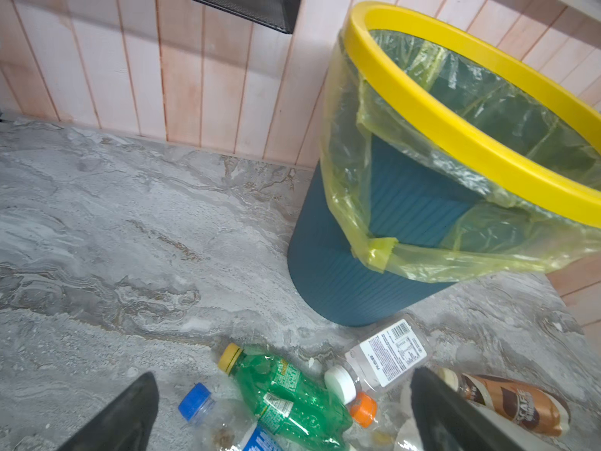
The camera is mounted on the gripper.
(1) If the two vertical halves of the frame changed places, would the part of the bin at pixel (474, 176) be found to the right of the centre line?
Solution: no
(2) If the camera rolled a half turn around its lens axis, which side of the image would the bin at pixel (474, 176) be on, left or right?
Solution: left
